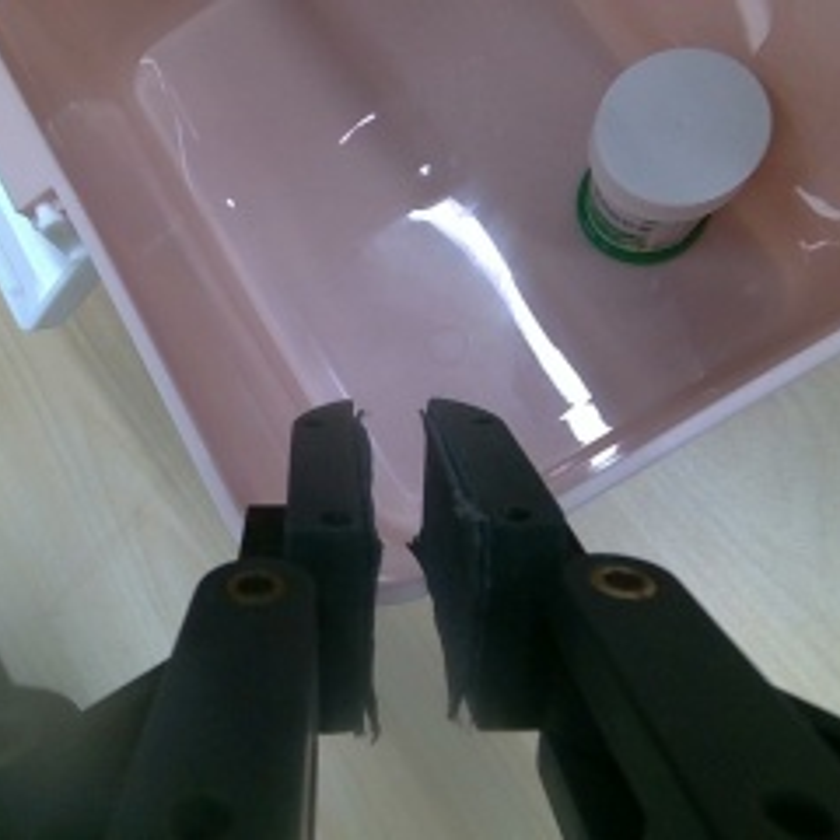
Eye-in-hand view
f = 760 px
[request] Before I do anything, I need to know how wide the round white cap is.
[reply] 1.6 inches
